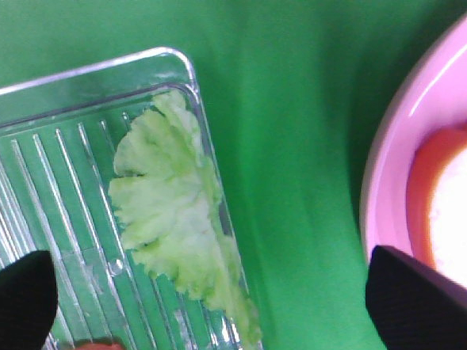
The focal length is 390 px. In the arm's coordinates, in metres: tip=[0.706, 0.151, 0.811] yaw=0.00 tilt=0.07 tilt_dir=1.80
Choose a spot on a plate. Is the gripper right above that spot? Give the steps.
Plate: at (429, 103)
Spot straight below the gripper: (211, 200)
Offset right in the image ≈ 0.093 m
Offset up in the image ≈ 0.047 m
Image right, in the arm's axes = (cos(yaw), sin(yaw)) = (cos(0.00), sin(0.00)) = (1.000, 0.000)
Image up, in the arm's axes = (-sin(yaw), cos(yaw)) = (0.000, 1.000)
Move = offset right * image right + offset up * image up = 0.093 * (1.000, 0.000) + 0.047 * (0.000, 1.000) = (0.093, 0.047) m
Target = tip + move = (0.706, 0.151) + (0.093, 0.047) = (0.799, 0.198) m
Length of the move = sqrt(0.093^2 + 0.047^2) = 0.104 m
Lined up (within 0.02 m)? 0.104 >= 0.02, so no
